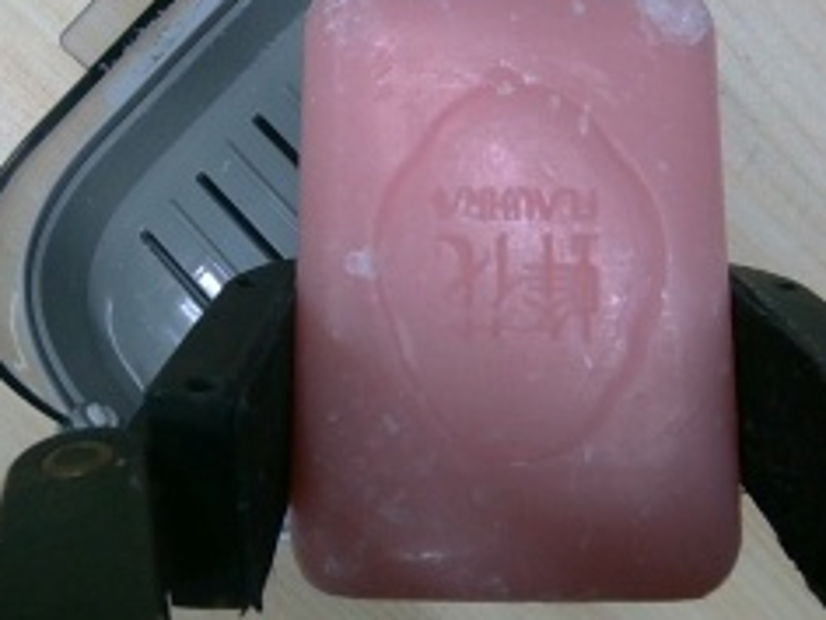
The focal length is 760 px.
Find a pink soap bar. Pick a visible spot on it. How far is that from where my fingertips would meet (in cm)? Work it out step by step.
Where the fingertips would meet: pixel (499, 313), depth: about 11.2 cm
Pink soap bar: pixel (516, 471), depth: about 8.4 cm
Ahead = object depth - fingertip depth = 8.4 - 11.2 = -2.8 cm
Right of the fingertips: about 0.0 cm
Down from the fingertips: about 1.6 cm
Distance = sqrt(ahead^2 + right^2 + down^2) = sqrt((-2.8)^2 + 0.0^2 + 1.6^2) = 3.2 cm
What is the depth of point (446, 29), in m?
0.087
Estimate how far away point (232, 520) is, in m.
0.071
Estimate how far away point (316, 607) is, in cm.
19.4
